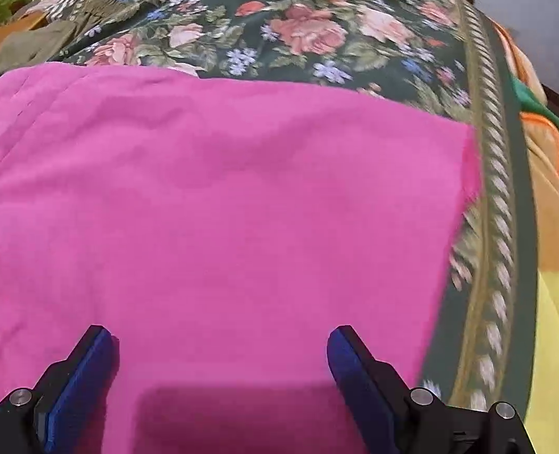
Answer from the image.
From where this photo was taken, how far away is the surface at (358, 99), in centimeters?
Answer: 18.1 cm
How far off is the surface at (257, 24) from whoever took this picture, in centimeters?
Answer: 23.9 cm
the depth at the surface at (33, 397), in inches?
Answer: 2.2 in
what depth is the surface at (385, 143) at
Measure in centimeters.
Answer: 16.5 cm
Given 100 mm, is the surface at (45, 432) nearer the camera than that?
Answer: yes
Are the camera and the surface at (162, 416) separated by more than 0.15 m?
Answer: no
